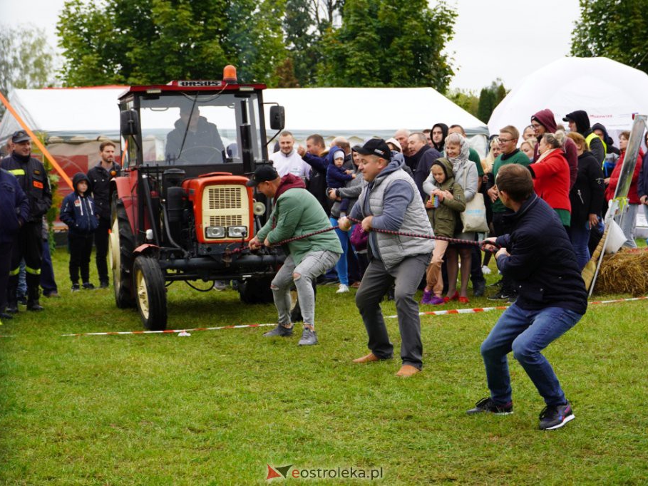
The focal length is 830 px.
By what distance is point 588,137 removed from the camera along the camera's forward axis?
36.6ft

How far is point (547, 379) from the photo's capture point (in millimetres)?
4958

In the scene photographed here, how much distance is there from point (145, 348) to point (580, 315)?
14.3ft

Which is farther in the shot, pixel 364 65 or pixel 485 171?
pixel 364 65

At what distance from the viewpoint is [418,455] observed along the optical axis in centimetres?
462

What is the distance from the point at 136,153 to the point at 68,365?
306cm

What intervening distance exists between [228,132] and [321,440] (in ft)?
17.4

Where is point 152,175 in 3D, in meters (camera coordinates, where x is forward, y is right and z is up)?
(9.23, -1.92, 0.75)

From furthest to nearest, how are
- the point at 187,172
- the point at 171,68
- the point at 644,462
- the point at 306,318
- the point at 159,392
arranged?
1. the point at 171,68
2. the point at 187,172
3. the point at 306,318
4. the point at 159,392
5. the point at 644,462

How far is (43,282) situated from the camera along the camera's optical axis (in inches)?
463

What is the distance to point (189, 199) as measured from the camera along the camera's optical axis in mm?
8984

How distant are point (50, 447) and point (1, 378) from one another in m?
1.37

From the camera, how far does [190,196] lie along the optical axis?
8953 millimetres

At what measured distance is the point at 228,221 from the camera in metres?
8.85

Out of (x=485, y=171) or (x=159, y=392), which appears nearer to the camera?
(x=159, y=392)

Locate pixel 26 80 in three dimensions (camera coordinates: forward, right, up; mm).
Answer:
(2242, -807, 442)

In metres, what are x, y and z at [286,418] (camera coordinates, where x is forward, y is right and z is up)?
(5.40, -0.24, -1.15)

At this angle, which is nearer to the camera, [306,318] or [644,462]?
[644,462]

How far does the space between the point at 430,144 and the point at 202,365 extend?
5.07m

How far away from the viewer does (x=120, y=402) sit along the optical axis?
5.83 m

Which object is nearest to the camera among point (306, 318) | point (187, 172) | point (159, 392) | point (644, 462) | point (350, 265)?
point (644, 462)

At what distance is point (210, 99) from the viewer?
9.44 meters

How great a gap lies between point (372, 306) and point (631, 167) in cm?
464
